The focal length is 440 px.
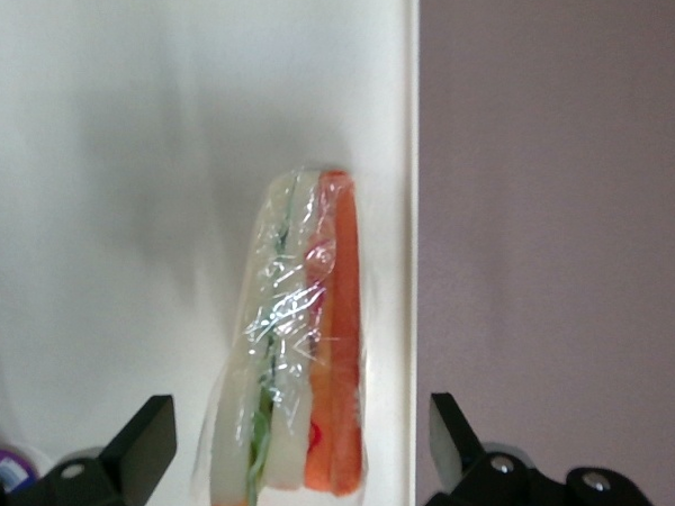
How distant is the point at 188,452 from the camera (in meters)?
0.24

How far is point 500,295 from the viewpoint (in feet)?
0.77

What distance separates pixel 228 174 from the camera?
0.23 meters

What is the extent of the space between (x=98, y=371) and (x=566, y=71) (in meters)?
0.30

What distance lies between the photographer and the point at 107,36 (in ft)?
0.71

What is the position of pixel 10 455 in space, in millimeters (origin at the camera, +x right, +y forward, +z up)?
(-181, 237, -113)

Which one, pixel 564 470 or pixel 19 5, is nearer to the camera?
pixel 19 5

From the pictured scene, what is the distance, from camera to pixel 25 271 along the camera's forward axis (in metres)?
0.23

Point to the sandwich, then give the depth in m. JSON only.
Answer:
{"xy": [299, 343], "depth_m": 0.164}

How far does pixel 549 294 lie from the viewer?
0.23m

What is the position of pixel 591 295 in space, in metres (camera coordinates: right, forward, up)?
(0.138, 0.236, -0.023)

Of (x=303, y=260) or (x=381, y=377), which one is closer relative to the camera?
(x=303, y=260)

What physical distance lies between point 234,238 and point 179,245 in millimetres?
30

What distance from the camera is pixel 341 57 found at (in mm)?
219

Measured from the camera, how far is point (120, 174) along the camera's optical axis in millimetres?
225

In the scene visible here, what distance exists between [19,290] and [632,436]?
1.150 feet

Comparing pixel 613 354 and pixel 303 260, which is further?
pixel 613 354

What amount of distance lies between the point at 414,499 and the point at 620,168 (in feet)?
0.70
